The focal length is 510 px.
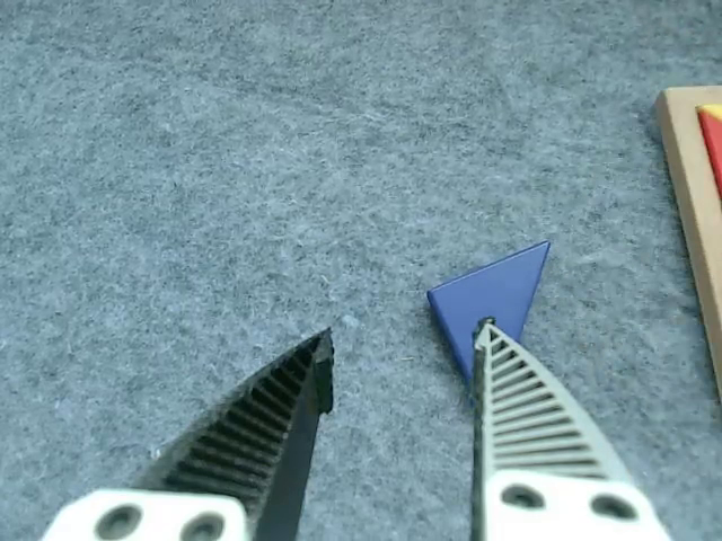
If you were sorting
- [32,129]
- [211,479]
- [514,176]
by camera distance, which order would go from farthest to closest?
[32,129] → [514,176] → [211,479]

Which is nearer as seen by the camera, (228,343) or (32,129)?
(228,343)

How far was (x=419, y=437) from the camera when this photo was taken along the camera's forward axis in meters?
0.17

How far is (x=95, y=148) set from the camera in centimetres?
22.0

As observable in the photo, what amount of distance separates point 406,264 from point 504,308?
0.04 m

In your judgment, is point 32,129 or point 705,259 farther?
point 32,129

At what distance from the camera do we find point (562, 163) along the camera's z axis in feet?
0.65

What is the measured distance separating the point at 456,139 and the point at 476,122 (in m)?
0.01

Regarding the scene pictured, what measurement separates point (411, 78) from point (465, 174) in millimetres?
51

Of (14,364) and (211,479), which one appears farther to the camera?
(14,364)

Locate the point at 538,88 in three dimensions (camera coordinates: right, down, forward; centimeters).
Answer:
(7.2, -7.5, 20.9)

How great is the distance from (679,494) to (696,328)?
0.178ft

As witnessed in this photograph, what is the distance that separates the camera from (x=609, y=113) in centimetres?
20.2

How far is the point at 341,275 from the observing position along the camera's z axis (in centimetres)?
19.0

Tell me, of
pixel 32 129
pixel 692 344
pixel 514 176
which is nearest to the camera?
pixel 692 344

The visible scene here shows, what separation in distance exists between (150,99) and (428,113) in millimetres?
122

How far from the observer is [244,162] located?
0.21 m

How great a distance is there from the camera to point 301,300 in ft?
0.62

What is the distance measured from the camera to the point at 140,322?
7.54 inches

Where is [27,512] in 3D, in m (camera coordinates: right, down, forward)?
(-0.114, 0.082, 0.173)

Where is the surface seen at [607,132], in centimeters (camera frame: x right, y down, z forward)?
(9.6, -5.5, 20.0)

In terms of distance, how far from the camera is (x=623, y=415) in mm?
166

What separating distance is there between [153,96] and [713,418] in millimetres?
248
